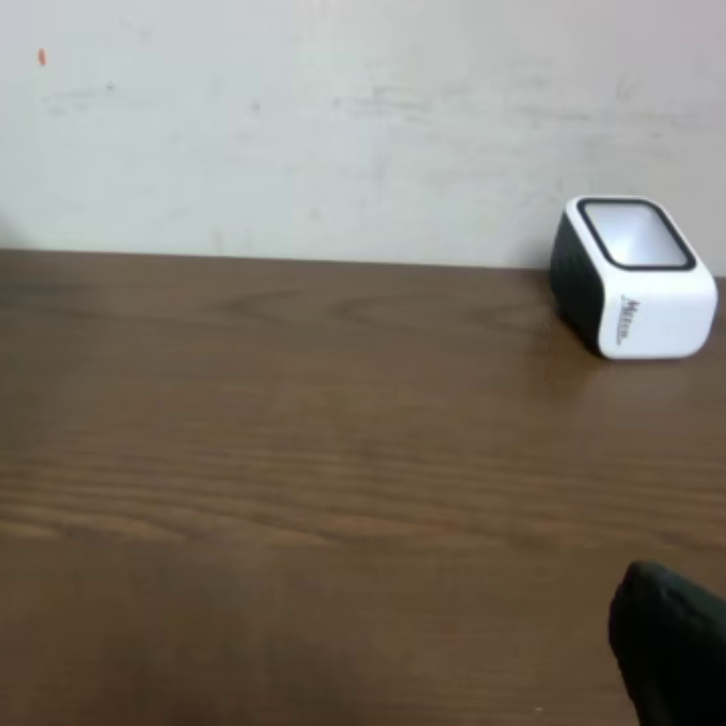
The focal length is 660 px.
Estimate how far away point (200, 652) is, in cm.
26.9
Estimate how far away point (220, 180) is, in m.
0.584
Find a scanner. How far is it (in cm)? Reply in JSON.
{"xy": [636, 273], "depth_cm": 46.4}
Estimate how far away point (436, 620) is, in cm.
28.7
